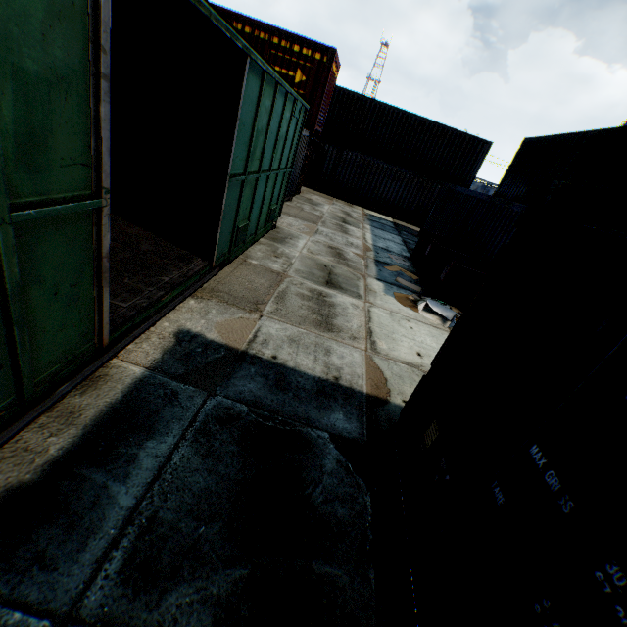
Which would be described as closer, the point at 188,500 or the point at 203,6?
the point at 188,500

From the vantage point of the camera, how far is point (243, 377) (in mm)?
3924

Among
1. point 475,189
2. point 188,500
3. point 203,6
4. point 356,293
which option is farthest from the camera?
point 475,189

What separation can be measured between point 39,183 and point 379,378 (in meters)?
4.34

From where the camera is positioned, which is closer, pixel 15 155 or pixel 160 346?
pixel 15 155

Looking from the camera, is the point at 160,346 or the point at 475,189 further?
the point at 475,189

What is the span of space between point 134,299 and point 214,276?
2228 millimetres

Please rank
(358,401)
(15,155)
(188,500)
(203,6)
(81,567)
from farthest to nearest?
(358,401)
(203,6)
(188,500)
(81,567)
(15,155)

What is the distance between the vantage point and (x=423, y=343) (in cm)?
632

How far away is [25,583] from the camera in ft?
6.17

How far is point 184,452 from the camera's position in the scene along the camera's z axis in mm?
2873

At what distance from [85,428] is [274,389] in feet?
6.27

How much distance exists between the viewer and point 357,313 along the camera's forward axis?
6.57m

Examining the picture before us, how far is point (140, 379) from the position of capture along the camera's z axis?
11.2ft

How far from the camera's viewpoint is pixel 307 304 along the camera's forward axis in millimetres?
6207

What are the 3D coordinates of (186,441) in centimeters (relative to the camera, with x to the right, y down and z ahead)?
(-120, 121, 297)

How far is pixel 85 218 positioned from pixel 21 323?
0.89 m

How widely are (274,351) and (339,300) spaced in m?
2.67

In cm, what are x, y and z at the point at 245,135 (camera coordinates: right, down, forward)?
(-109, -285, 502)

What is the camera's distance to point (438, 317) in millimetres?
7660

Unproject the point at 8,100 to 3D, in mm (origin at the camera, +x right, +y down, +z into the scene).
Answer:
(-1614, -1127, 1658)

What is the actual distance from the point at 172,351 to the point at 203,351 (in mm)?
365

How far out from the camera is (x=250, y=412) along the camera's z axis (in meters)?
3.49
